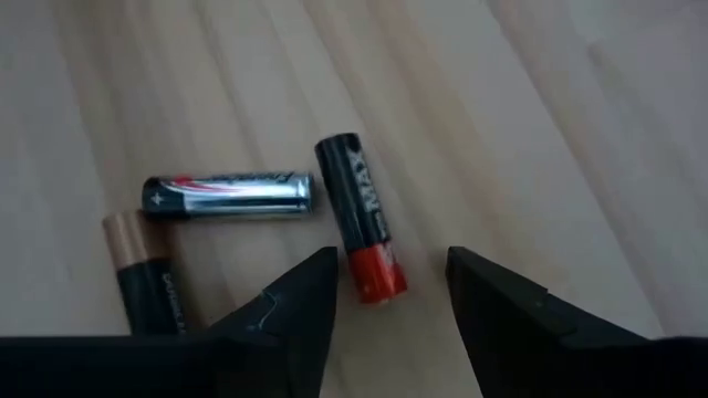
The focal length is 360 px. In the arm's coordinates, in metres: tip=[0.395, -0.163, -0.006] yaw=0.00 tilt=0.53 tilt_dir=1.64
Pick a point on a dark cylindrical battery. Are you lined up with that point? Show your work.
Dark cylindrical battery: at (377, 272)
Where the gripper would land: (392, 261)
Gap right in the picture ≈ -0.004 m
Gap up in the picture ≈ -0.003 m
Picture right, in the arm's axes = (cos(yaw), sin(yaw)) = (cos(0.00), sin(0.00)) = (1.000, 0.000)
Picture up, in the arm's axes = (-sin(yaw), cos(yaw)) = (0.000, 1.000)
Move = gap right × picture right + gap up × picture up = -0.004 × (1.000, 0.000) + (-0.003) × (0.000, 1.000) = (-0.004, -0.003) m
Target = tip + move = (0.395, -0.163) + (-0.004, -0.003) = (0.391, -0.166) m
Distance to move = √((-0.004)² + (-0.003)²) = 0.005 m
Lined up (within 0.02 m)? 0.005 < 0.02, so yes
